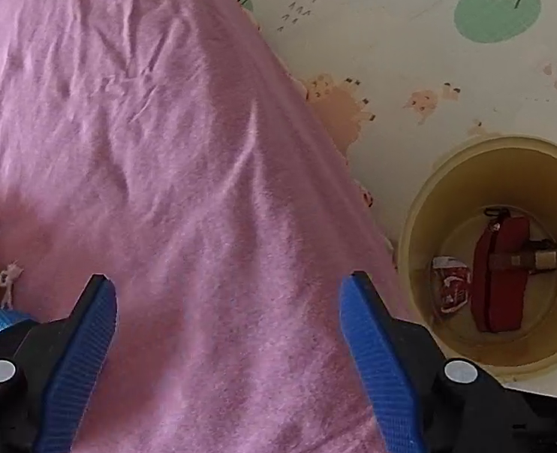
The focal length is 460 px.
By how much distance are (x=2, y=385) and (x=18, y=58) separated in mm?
580

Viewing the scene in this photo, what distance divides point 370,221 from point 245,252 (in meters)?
0.163

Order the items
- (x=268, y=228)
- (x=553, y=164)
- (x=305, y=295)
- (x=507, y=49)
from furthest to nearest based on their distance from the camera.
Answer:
(x=507, y=49) → (x=553, y=164) → (x=268, y=228) → (x=305, y=295)

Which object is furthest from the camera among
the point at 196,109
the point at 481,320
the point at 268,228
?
the point at 481,320

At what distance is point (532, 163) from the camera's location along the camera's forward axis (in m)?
0.534

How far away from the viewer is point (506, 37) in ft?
2.591

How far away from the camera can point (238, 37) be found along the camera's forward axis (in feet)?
1.479

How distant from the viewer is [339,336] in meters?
0.294

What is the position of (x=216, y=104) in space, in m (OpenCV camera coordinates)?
(-0.052, -0.103, 0.378)

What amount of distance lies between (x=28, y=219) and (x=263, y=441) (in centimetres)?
32.3

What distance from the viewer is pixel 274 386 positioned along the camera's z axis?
0.971ft

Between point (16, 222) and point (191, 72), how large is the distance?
24.7 cm

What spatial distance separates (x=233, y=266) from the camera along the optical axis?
0.331 m

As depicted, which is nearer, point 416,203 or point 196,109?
point 196,109

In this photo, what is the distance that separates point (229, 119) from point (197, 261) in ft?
0.393

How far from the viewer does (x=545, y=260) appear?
2.112 ft

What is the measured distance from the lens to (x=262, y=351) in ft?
1.011

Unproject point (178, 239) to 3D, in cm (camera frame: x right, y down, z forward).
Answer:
(-7.7, 1.1, 35.3)

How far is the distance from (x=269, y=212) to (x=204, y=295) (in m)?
0.076

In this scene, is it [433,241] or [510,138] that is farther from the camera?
[433,241]

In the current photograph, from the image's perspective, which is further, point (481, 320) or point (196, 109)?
point (481, 320)

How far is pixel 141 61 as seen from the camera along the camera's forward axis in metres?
0.424

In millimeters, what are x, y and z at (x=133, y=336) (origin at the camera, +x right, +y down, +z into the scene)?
(-112, 90, 346)
